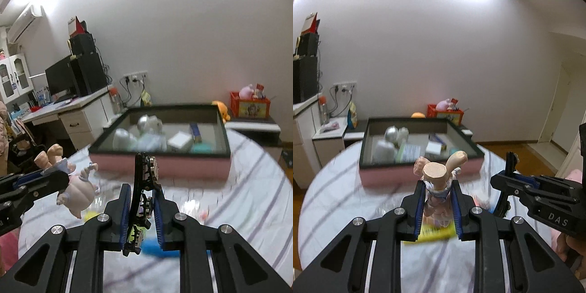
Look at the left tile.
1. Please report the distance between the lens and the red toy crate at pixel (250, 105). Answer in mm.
About 930 millimeters
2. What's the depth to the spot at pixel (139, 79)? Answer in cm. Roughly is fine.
About 131 centimeters
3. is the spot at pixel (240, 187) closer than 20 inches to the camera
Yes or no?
Yes
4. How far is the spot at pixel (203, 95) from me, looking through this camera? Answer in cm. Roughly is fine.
About 122 centimeters
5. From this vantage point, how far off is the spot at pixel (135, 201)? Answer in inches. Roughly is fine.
About 4 inches
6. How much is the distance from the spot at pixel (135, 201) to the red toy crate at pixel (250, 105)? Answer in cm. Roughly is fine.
About 121 centimeters
